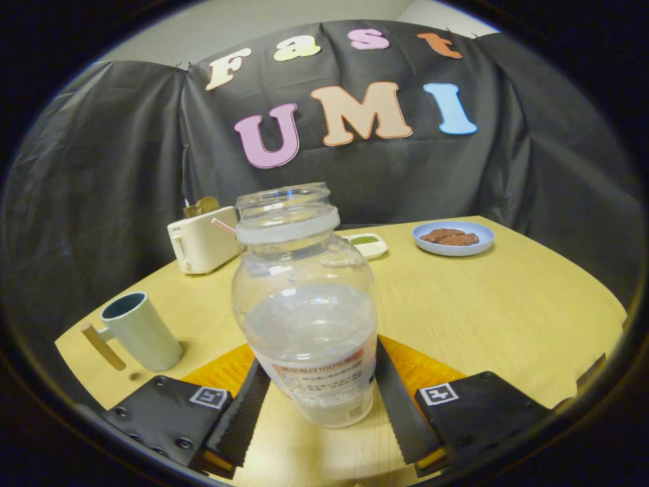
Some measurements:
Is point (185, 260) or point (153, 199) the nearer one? point (185, 260)
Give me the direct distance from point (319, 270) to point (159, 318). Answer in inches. 9.5
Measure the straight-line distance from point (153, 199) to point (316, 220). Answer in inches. 45.2
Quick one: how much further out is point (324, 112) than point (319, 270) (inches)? 25.2
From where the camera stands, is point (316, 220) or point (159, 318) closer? point (316, 220)
